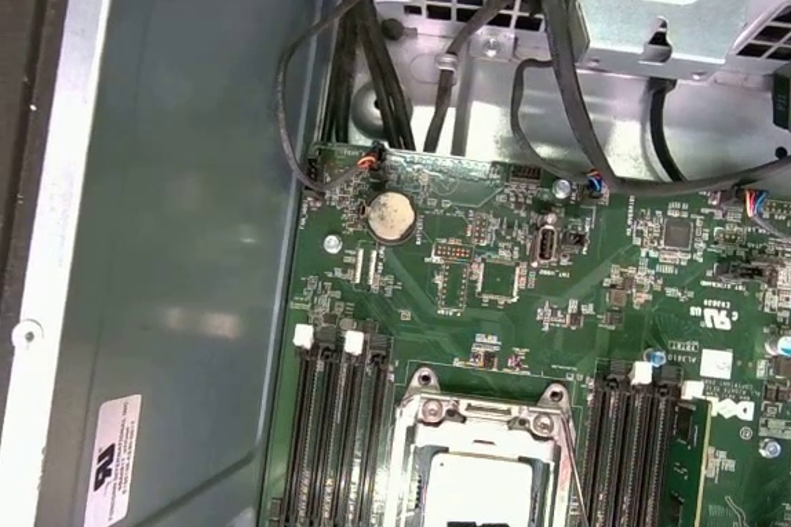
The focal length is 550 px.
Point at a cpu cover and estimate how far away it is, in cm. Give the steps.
Location: (480, 414)
Edges: (383, 478), (569, 500)
Size in pixels = √((569 − 383)² + (500 − 478)²) = 187 px
Physical size ≈ 7.9 cm
Distance = focal length × physical size / size in pixels = 550 × 7.9 / 187 = 23.2 cm
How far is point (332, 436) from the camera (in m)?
0.229
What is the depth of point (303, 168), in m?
0.233
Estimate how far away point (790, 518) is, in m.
0.206
